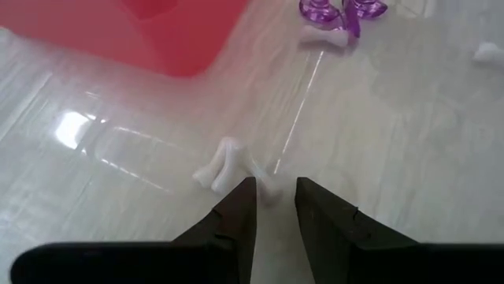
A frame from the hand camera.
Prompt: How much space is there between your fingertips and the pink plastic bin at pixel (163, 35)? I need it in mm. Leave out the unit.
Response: 80

